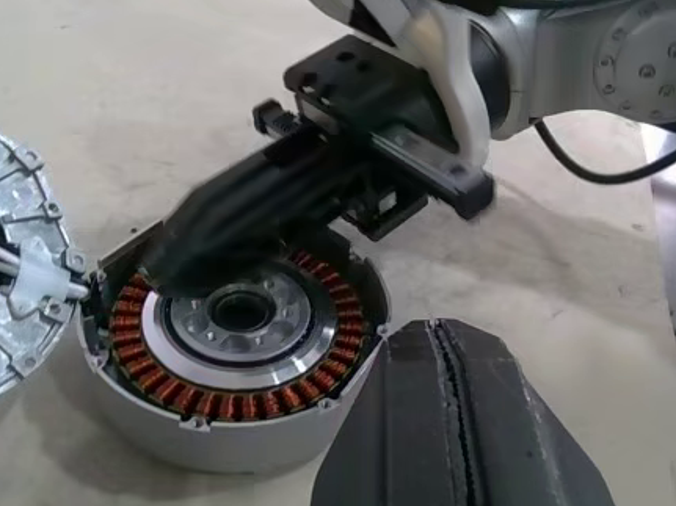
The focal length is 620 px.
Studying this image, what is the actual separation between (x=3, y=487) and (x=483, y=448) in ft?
0.49

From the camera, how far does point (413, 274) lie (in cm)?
24.3

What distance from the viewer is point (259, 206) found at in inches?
7.23

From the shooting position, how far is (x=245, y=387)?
171 mm

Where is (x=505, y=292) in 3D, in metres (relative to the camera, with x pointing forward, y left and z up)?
(0.246, -0.067, -0.016)

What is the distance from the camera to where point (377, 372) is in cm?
8.0

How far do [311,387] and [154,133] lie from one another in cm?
13.9

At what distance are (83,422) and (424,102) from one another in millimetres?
136

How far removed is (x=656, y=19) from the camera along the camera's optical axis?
0.685 ft

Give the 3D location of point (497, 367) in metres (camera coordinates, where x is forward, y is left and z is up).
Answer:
(0.076, -0.020, -0.014)

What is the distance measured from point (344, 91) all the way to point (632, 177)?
0.545ft

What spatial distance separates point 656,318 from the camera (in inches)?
9.69

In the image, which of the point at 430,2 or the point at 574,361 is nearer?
the point at 430,2

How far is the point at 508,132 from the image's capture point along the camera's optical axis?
235 mm

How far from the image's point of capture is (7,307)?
13.2 cm

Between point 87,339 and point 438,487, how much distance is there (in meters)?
0.14

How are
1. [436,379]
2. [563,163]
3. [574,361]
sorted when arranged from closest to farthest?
[436,379]
[574,361]
[563,163]

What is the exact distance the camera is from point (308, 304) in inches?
7.67

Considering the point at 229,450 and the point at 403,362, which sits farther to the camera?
the point at 229,450

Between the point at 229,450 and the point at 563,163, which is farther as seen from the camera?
the point at 563,163

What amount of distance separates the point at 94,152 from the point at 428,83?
0.429 feet

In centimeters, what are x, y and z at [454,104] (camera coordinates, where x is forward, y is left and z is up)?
(18.8, -3.5, 4.5)

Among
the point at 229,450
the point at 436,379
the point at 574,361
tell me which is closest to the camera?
the point at 436,379
